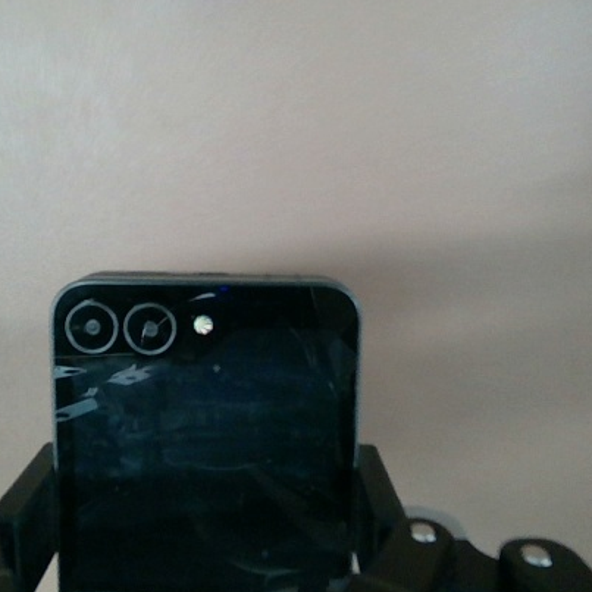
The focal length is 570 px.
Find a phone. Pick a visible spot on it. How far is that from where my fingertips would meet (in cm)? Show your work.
Where the fingertips would meet: at (214, 467), depth ≈ 16.4 cm
Phone: at (204, 387), depth ≈ 13.7 cm
Ahead = object depth - fingertip depth = 13.7 - 16.4 = -2.7 cm
Right of the fingertips ≈ -0.1 cm
Down from the fingertips ≈ -2.9 cm
Distance = sqrt(ahead^2 + right^2 + down^2) = sqrt((-2.7)^2 + (-0.1)^2 + (-2.9)^2) = 4.0 cm
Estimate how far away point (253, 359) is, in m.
0.137
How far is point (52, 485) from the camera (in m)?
0.138
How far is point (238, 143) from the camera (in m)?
0.245
